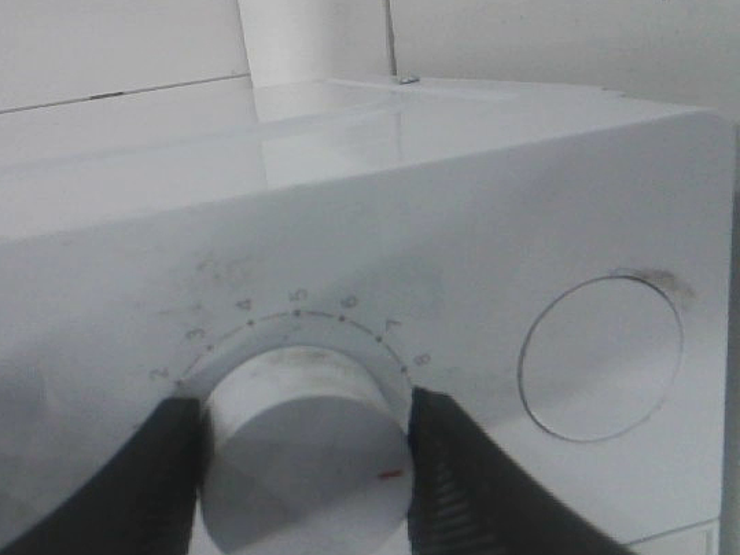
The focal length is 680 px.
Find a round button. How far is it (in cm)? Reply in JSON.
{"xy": [602, 360], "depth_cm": 13.8}
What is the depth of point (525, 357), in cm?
13.4
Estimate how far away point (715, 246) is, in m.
0.14
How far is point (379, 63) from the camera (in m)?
0.40
